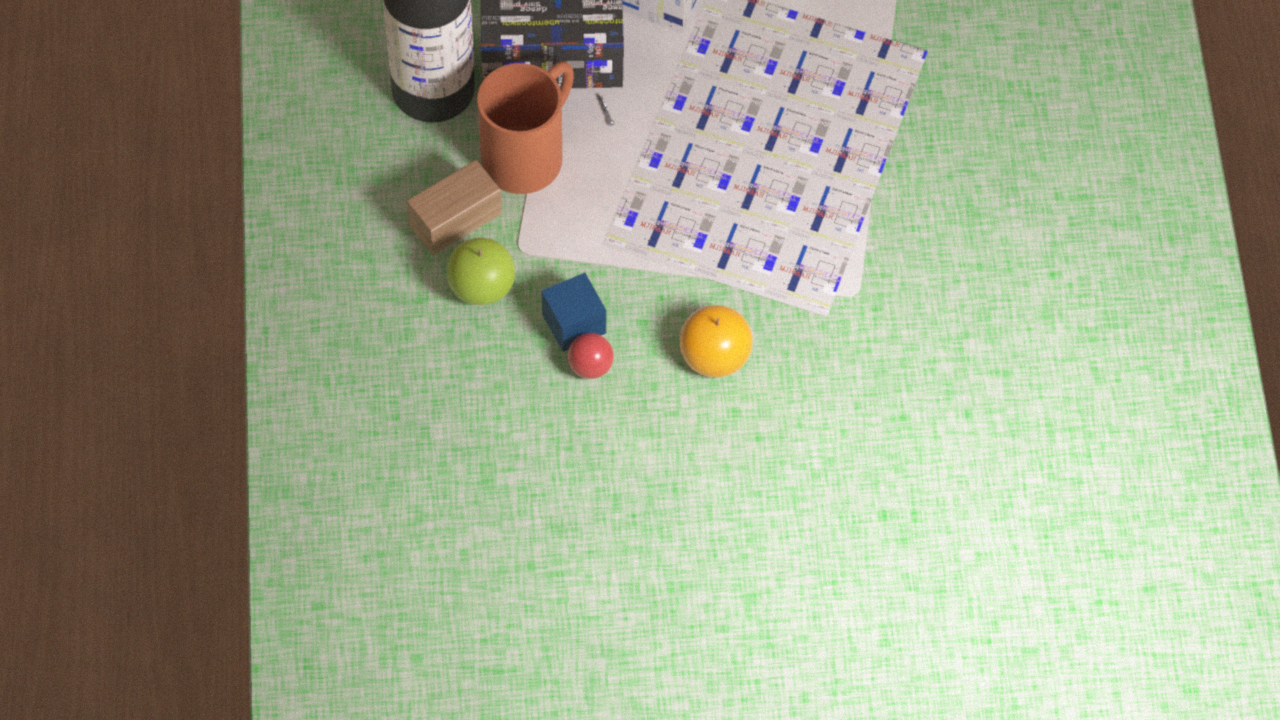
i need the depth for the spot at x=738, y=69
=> 2.95 metres
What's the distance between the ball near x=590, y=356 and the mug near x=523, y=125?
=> 0.26 metres
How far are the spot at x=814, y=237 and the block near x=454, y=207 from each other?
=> 0.32 metres
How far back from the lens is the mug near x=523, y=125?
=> 2.92 metres
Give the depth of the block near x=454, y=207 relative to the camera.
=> 2.83 metres
